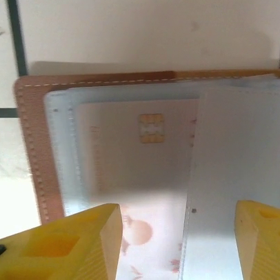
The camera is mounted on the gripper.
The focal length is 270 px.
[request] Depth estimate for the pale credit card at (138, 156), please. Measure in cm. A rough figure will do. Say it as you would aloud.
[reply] Ten centimetres.
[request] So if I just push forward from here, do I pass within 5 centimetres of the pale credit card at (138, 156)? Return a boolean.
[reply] True
